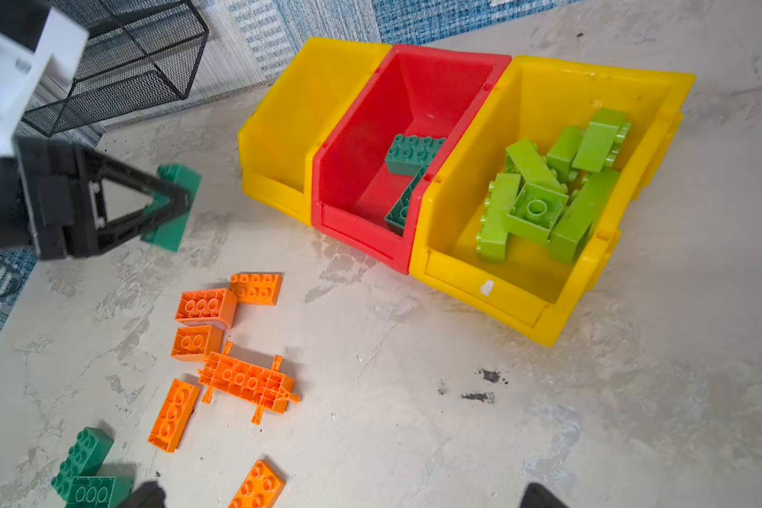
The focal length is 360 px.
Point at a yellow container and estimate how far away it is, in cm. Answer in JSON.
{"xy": [549, 95], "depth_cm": 29.0}
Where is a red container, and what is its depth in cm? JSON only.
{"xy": [424, 95], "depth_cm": 37.1}
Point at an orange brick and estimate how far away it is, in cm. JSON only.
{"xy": [249, 507], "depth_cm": 30.7}
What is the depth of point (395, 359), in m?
0.317
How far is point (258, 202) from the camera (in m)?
0.466
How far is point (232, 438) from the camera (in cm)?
35.0
